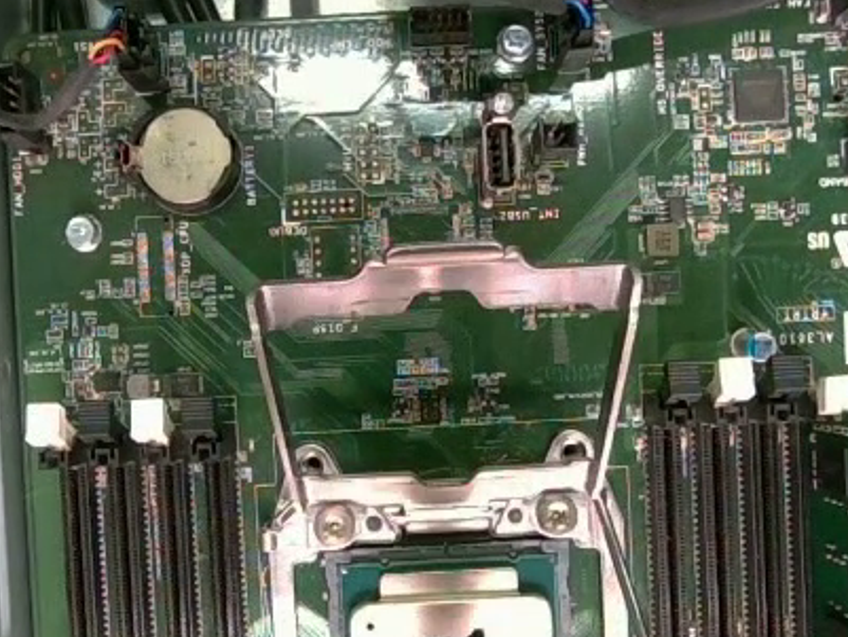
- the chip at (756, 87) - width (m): 0.011
